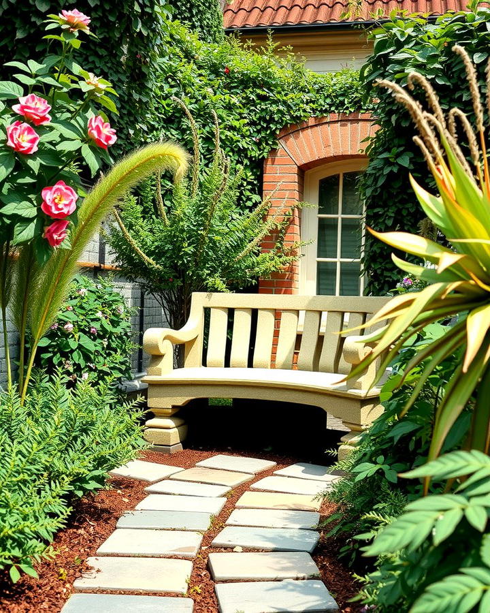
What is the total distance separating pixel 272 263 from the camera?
19.7 ft

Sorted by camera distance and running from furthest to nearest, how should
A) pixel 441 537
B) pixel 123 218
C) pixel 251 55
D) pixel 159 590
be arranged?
pixel 251 55 > pixel 123 218 > pixel 159 590 > pixel 441 537

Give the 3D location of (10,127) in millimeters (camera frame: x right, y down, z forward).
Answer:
(-881, -671, 2500)

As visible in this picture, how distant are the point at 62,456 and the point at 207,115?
4501 mm

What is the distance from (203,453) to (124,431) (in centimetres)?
142

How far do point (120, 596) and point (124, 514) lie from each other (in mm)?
817

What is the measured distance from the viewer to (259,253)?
649cm

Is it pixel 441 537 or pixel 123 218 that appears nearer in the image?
pixel 441 537

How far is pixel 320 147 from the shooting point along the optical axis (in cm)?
654

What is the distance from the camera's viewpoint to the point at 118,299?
443 cm

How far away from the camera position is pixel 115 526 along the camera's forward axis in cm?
269

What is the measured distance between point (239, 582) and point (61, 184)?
1.61 meters

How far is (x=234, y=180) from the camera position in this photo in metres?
5.51

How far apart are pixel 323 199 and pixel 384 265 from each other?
258 cm

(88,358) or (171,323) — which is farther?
(171,323)

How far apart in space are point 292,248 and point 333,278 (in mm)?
789

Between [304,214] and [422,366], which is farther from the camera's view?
[304,214]

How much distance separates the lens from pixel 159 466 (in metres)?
3.75

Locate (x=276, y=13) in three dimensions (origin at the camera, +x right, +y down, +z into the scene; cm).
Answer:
(38, -349, 793)

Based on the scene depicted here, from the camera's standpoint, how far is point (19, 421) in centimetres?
247

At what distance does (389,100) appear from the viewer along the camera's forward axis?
4.38 metres

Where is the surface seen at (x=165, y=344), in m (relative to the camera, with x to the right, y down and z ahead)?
(-0.49, 0.24, 4.14)

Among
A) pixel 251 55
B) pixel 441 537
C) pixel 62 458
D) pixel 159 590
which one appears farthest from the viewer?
pixel 251 55
